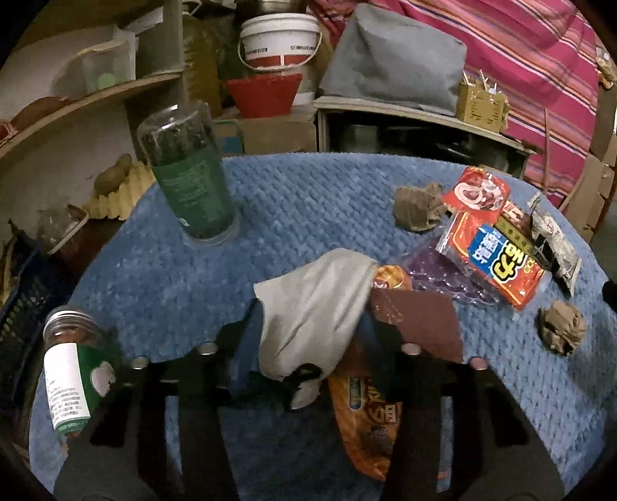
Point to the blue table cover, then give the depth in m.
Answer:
(308, 200), 0.255 m

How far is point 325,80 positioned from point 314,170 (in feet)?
2.164

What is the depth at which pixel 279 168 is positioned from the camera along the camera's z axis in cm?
30.3

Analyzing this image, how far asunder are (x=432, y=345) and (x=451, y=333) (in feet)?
0.062

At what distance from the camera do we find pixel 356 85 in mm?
689

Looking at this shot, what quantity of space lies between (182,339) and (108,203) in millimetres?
535

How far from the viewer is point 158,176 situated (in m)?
0.147

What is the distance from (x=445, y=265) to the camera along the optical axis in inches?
6.92

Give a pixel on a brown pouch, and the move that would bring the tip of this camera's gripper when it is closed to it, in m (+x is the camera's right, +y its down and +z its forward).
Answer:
(417, 320), offset (0.067, 0.011, 0.000)

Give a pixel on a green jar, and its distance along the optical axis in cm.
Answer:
(189, 180), 15.3 cm

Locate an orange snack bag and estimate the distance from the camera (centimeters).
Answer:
[366, 416], 10.2 centimeters

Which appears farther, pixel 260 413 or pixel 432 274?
pixel 432 274

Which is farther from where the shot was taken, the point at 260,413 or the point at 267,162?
the point at 267,162

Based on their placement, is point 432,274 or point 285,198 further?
point 285,198

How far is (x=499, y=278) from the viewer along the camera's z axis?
0.141 meters

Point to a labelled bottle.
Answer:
(73, 370)

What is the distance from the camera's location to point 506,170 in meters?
0.598

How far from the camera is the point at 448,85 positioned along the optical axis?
52.0 centimetres

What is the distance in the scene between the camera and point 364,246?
20.6 centimetres

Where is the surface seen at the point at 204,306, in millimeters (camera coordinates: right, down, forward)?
(-76, 45, 161)

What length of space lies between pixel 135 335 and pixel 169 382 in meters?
0.115

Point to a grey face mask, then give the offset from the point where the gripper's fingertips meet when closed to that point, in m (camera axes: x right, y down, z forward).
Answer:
(312, 308), offset (0.002, -0.004, -0.015)

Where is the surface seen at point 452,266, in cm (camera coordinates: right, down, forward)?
(12.1, 1.8, 17.5)
